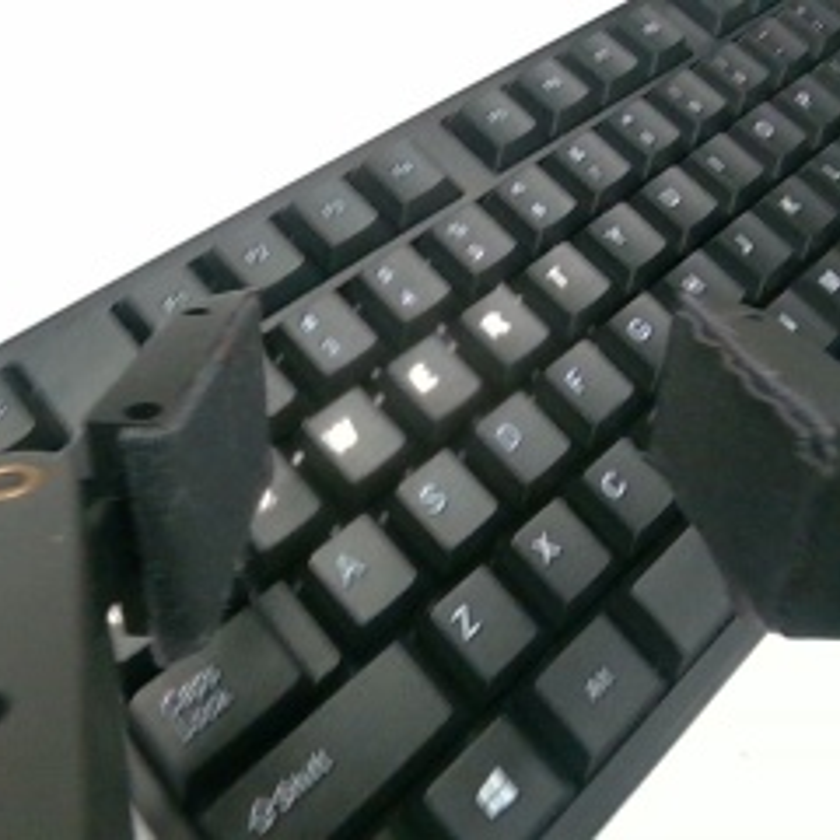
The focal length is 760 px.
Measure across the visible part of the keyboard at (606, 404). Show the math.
Real size ~ 13.1 cm
Edges: (441, 107), (744, 652)
Size in pixels = sqrt((744 - 441)**2 + (652 - 107)**2) = 624 px
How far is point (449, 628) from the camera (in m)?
0.121
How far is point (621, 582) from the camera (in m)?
0.133
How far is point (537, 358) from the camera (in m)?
0.148
